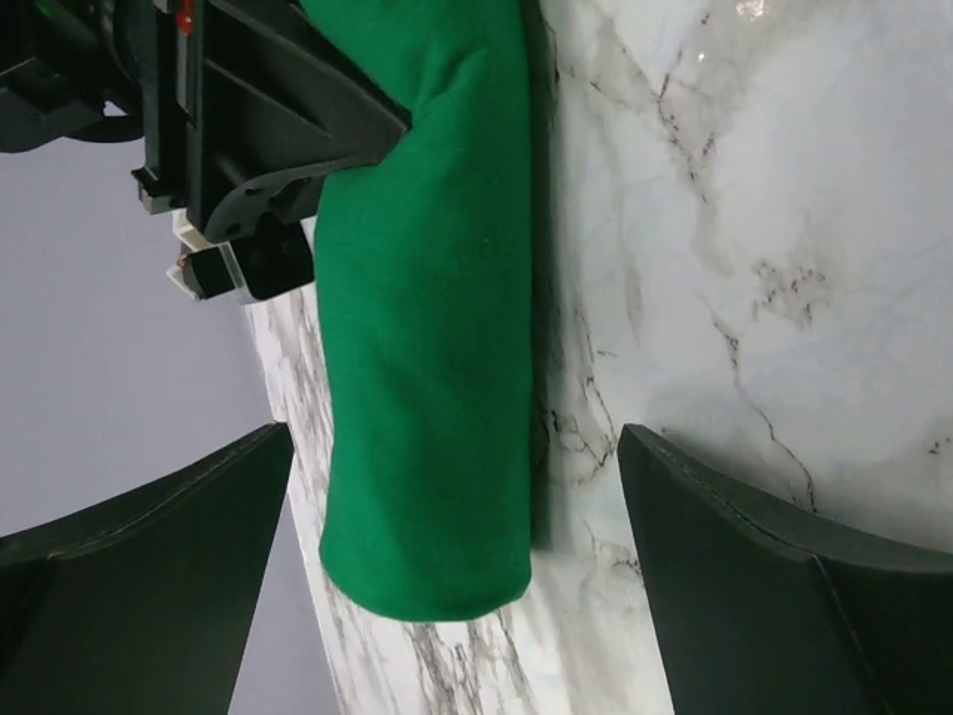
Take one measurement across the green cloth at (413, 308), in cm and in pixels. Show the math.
True span ≈ 6.3 cm
Opposite edges: (321, 312), (529, 305)
Span in the image = √((529 - 321)² + (312 - 305)²) = 208 px
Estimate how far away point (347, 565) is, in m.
0.184
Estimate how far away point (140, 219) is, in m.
0.600
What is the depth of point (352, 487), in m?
0.180
